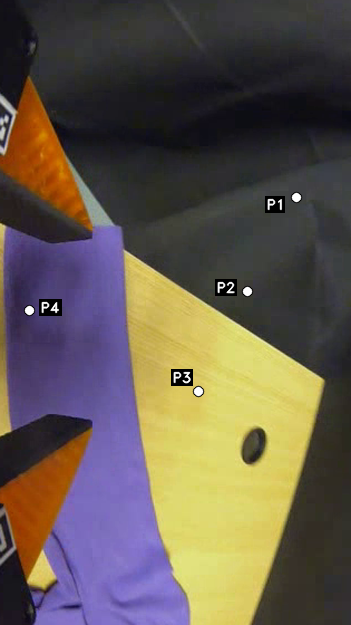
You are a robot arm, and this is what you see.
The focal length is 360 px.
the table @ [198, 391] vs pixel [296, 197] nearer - the table @ [198, 391]
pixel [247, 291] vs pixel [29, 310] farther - pixel [247, 291]
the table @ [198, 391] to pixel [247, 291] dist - 37.9 centimetres
